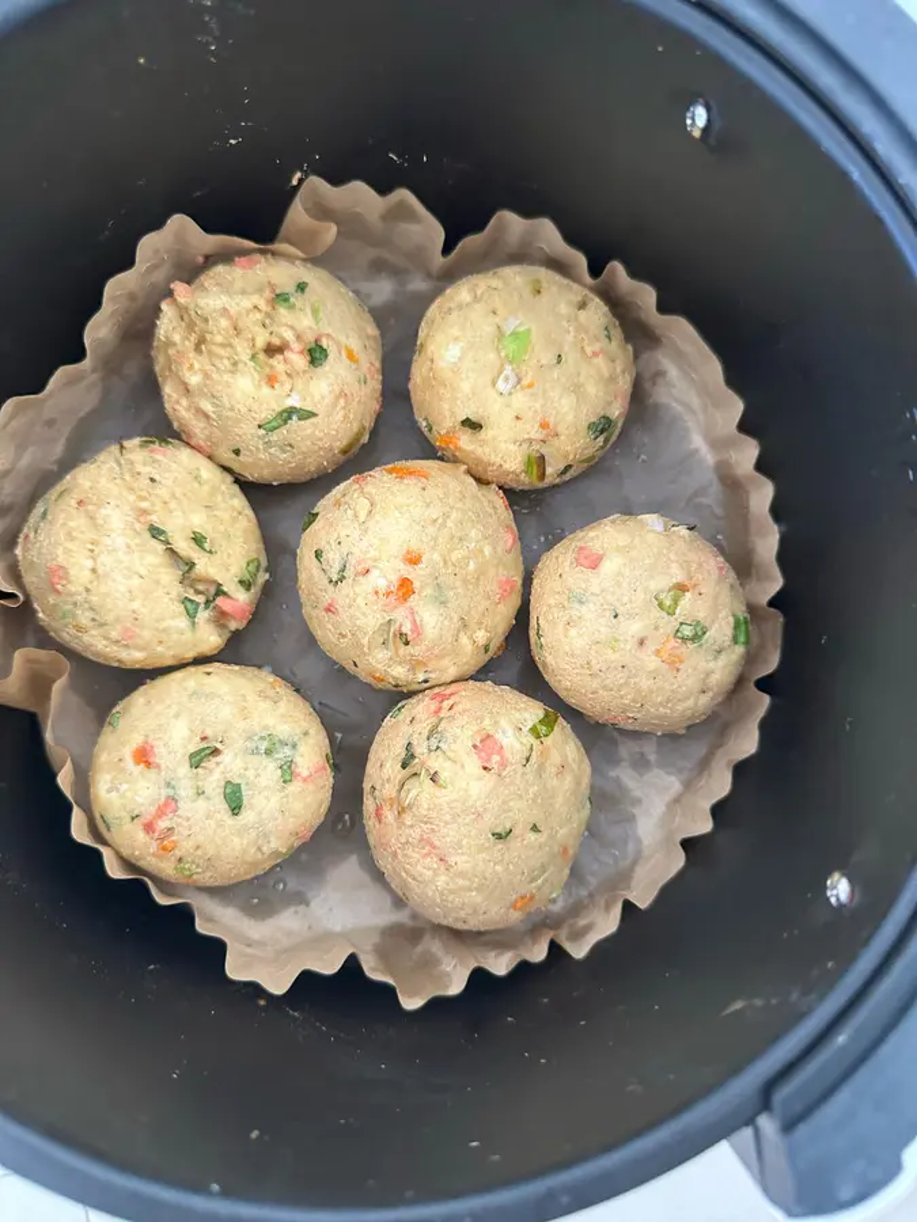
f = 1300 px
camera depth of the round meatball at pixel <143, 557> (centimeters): 26.9
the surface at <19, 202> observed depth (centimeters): 25.1
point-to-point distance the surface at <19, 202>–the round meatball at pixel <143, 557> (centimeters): 7.3
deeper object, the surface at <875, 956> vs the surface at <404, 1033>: surface at <404, 1033>
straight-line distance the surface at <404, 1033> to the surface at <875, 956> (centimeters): 10.4
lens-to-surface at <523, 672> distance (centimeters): 30.1
